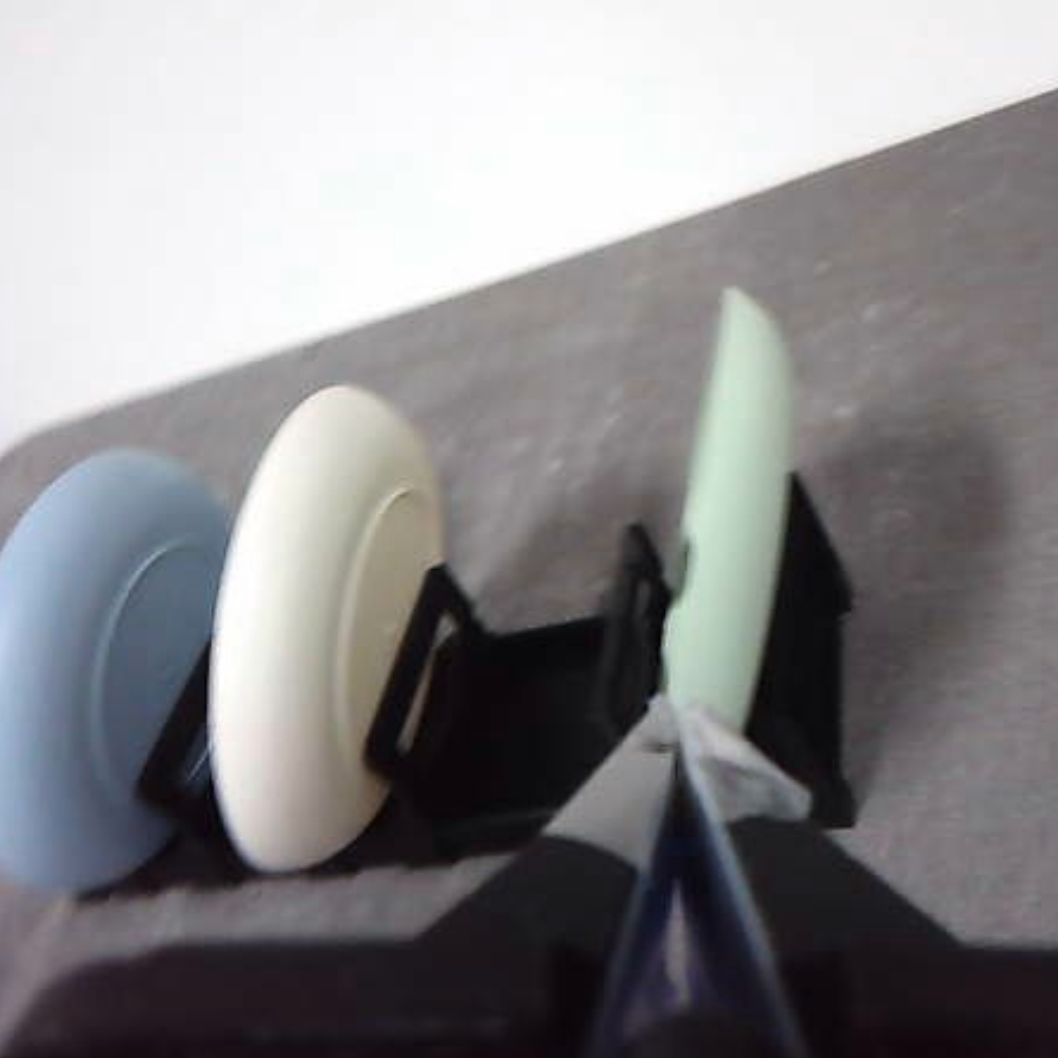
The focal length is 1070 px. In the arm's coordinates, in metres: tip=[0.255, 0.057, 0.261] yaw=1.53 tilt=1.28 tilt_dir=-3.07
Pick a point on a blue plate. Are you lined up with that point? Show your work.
Blue plate: pixel (93, 621)
Spot straight below the gripper: below the picture
Gap right in the picture ≈ -0.282 m
Gap up in the picture ≈ 0.217 m
Picture right, in the arm's axes = (cos(yaw), sin(yaw)) = (cos(1.53), sin(1.53)) = (0.041, 0.999)
Picture up, in the arm's axes = (-sin(yaw), cos(yaw)) = (-0.999, 0.041)
Move = gap right × picture right + gap up × picture up = -0.282 × (0.041, 0.999) + 0.217 × (-0.999, 0.041) = (-0.228, -0.273) m
Target = tip + move = (0.255, 0.057) + (-0.228, -0.273) = (0.027, -0.216) m
Distance to move = √((-0.228)² + (-0.273)²) = 0.356 m
Lined up (within 0.02 m)? 0.356 ≥ 0.02, so no
